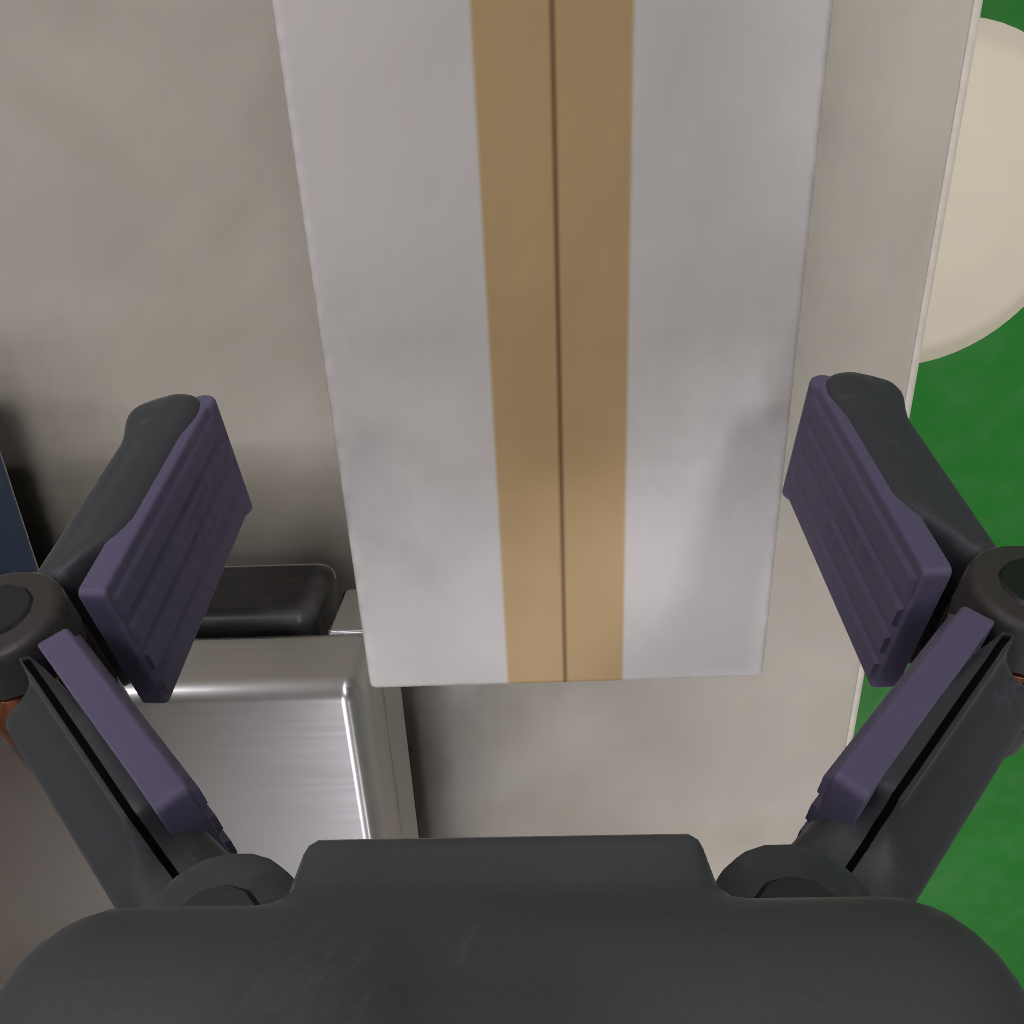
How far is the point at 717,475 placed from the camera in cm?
15.7

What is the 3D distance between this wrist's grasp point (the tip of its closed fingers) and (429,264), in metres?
0.036

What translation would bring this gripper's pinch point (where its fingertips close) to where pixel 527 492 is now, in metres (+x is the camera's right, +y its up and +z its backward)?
(0.003, -0.008, -0.024)

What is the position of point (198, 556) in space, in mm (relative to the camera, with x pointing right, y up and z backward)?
(-48, -7, -121)

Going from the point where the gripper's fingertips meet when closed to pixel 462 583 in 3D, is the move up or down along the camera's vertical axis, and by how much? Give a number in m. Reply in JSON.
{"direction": "down", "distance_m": 0.028}

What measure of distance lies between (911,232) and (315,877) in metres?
0.255

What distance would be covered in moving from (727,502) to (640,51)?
8.3 cm

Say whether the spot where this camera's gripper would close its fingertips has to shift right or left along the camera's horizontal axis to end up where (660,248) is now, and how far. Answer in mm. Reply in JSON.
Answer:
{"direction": "right", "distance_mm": 26}

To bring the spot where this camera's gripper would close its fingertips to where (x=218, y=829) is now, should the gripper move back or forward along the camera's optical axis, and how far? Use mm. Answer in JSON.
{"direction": "back", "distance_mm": 52}

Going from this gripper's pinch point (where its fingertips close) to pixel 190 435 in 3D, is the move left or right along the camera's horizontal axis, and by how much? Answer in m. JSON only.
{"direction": "left", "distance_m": 0.049}

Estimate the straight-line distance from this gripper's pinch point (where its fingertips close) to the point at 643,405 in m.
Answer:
0.031

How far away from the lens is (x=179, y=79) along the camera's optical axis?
0.227 metres

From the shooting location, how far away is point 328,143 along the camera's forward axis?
0.133m

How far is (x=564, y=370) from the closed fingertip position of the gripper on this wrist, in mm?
22

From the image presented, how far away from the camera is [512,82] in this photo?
0.129 metres

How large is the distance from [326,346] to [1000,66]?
0.616m

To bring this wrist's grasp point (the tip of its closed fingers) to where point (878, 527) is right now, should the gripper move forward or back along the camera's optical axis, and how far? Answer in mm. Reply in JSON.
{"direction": "back", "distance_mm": 32}

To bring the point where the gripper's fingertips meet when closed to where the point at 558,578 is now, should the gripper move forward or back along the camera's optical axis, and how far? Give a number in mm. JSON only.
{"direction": "forward", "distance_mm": 32}

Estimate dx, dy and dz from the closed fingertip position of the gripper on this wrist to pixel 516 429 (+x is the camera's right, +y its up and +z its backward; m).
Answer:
(0.001, 0.004, -0.018)

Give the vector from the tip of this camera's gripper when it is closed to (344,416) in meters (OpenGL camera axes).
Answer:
(-0.033, 0.006, -0.017)
